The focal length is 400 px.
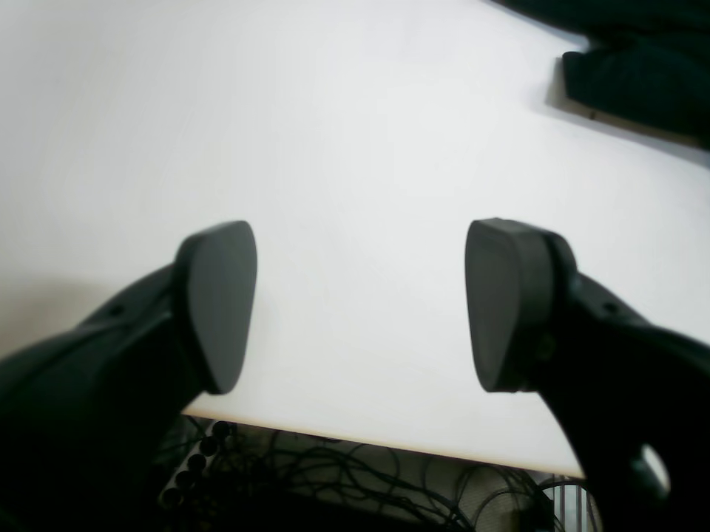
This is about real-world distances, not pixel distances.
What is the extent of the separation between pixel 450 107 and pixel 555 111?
0.183ft

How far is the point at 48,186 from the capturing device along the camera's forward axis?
0.873 ft

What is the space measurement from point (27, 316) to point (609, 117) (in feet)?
1.148

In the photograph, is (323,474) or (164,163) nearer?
(164,163)

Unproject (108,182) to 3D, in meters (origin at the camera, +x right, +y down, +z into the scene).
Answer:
(-0.154, -0.052, 0.258)

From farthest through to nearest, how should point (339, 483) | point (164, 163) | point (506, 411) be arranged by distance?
point (339, 483) → point (164, 163) → point (506, 411)

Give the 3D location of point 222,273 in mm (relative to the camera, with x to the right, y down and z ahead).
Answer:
(-30, 2, 95)

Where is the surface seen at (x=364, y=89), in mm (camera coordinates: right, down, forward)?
(6, -104, 238)

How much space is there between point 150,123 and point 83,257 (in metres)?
0.094

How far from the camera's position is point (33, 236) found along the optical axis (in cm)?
25.9

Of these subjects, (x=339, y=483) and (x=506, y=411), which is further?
(x=339, y=483)

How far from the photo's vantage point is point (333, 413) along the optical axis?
197 millimetres

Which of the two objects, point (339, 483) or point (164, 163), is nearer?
point (164, 163)

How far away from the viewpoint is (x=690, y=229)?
0.185m

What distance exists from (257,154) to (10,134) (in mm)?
184

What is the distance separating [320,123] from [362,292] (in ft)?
0.345

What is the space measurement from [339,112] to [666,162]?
0.575ft

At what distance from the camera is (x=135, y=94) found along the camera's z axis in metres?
0.271

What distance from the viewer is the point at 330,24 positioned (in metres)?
0.255

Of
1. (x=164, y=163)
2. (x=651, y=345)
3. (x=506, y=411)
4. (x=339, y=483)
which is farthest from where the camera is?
(x=339, y=483)

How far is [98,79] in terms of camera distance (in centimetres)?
28.0

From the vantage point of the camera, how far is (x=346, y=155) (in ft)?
0.756

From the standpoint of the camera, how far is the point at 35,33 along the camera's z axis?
30.2 cm
